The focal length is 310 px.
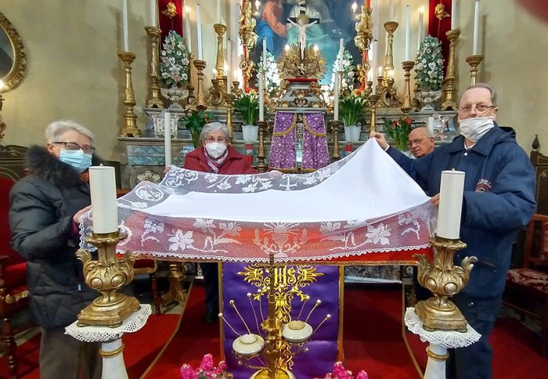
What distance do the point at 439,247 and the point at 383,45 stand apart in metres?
4.58

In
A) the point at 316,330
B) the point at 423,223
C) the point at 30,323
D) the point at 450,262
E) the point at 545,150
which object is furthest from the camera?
the point at 545,150

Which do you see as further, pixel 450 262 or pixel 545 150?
pixel 545 150

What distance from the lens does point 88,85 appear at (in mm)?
3711

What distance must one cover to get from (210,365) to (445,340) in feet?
2.95

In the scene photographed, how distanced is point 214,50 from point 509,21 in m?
3.80

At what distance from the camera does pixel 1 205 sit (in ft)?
8.77

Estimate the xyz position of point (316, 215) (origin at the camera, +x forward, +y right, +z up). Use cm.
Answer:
(110, 15, -9)

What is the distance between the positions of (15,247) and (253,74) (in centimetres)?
376

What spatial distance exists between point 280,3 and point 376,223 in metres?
4.48

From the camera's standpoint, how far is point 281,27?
14.9ft

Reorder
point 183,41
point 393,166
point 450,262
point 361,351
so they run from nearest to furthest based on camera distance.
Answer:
point 450,262 < point 393,166 < point 361,351 < point 183,41

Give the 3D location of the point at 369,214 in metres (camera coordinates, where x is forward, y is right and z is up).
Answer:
(1.08, 0.33, -0.09)

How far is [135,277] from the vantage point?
3.54 metres

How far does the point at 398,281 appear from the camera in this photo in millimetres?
3311

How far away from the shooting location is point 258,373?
1.19m

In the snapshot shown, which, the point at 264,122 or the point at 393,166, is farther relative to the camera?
the point at 264,122

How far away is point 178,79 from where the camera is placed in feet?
13.2

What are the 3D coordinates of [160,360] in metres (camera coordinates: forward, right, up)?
(2.25, -0.83, -1.25)

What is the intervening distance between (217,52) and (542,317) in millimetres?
4669

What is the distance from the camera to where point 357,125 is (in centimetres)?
388

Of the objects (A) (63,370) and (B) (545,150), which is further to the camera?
(B) (545,150)

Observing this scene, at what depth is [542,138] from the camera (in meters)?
3.31
